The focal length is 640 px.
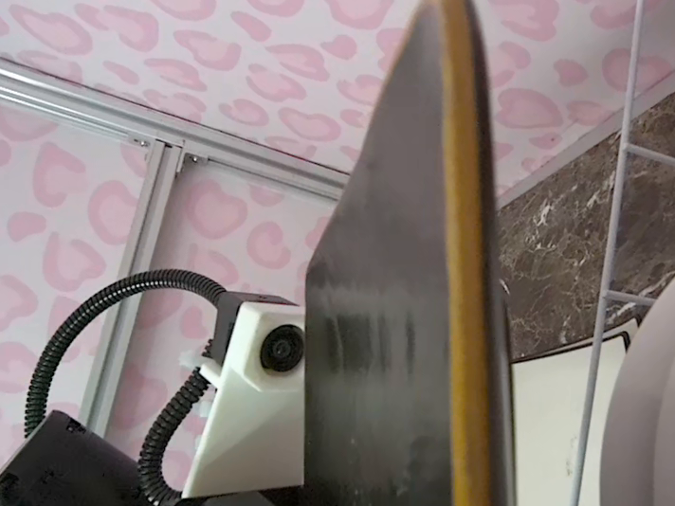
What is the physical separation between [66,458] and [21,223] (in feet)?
1.838

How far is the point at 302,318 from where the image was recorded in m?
0.277

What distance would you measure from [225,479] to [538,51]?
43.9 cm

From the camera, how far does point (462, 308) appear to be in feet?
0.239

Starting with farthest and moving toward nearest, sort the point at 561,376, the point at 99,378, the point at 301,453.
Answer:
the point at 99,378 > the point at 561,376 > the point at 301,453

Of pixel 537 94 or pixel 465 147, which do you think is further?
pixel 537 94

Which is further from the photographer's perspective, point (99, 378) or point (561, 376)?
point (99, 378)

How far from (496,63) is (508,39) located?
0.034m

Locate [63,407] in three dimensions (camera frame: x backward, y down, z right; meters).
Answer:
(-0.774, 0.163, -0.289)

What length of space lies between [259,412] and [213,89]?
550 millimetres

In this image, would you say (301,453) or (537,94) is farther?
(537,94)

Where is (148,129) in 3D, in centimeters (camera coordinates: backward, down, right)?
(-83.5, -13.5, -21.3)

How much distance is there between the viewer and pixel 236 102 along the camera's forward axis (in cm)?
78.1

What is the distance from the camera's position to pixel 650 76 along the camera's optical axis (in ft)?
1.736

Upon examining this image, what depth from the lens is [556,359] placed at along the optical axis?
53.9 cm

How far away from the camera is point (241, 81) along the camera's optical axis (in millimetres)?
734

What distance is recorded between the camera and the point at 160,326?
32.13 inches

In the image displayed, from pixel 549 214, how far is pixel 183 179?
0.460 metres

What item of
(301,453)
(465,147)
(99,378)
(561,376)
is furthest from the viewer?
(99,378)

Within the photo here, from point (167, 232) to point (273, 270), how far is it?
0.131 metres

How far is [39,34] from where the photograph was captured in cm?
75.6

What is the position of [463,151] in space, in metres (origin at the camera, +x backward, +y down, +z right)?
(-0.075, -0.011, 0.015)

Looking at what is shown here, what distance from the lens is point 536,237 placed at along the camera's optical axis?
66.4cm
